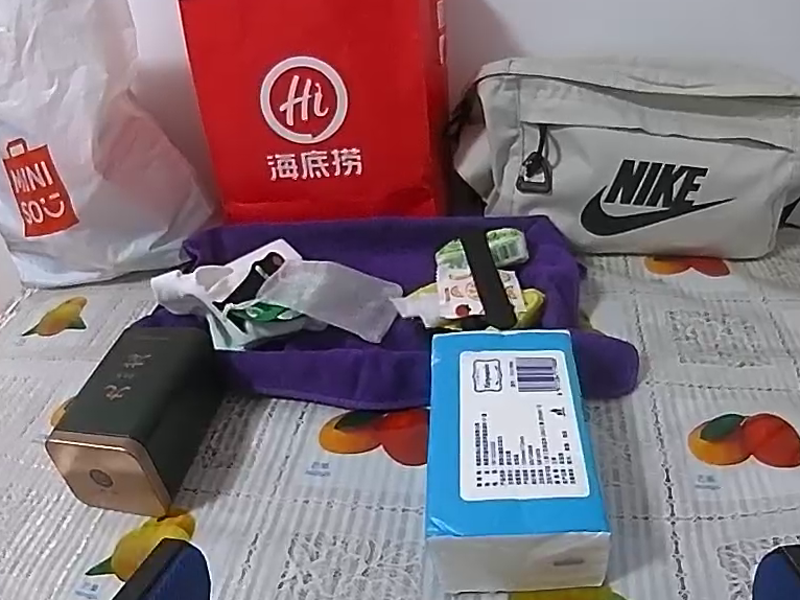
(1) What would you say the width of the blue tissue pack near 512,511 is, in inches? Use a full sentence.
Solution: From the image, the width of the blue tissue pack near 512,511 is estimated at 3.4 inches.
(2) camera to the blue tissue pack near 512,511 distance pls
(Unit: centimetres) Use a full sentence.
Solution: The blue tissue pack near 512,511 appears at a camera distance of 30.3 centimetres.
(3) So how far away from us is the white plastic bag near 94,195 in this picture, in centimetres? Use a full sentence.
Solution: The range from the camera to the white plastic bag near 94,195 is 51.5 centimetres.
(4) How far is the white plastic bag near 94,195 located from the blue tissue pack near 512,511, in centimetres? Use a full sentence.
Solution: The white plastic bag near 94,195 and the blue tissue pack near 512,511 sit about 49.2 centimetres from each other.
